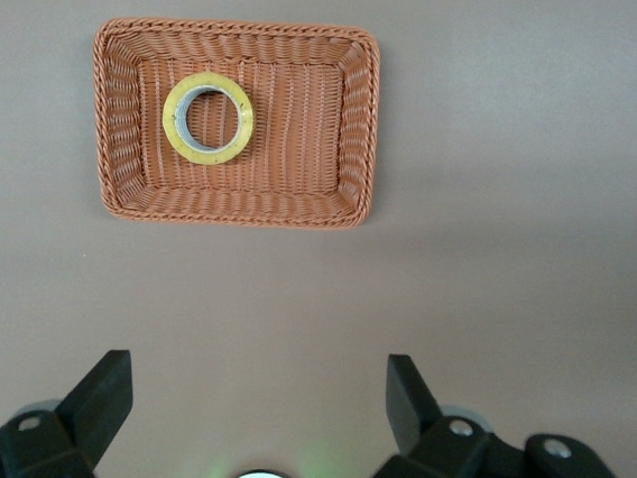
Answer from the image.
Q: If a hook dragged the tape horizontally until it lined up with the picture's centre, would it move left or right?
A: Right
Q: Taking min over x of the image's centre point and the tape, which would be picked, the object or the centre?
A: The object
Q: If both were equally far from the lens, would the brown basket near (x=302, y=174) block more of the view behind it than the tape?
A: Yes
Q: Does the brown basket near (x=302, y=174) need a bigger clear spot on the shelf than the tape before the robot sets it down?
A: Yes
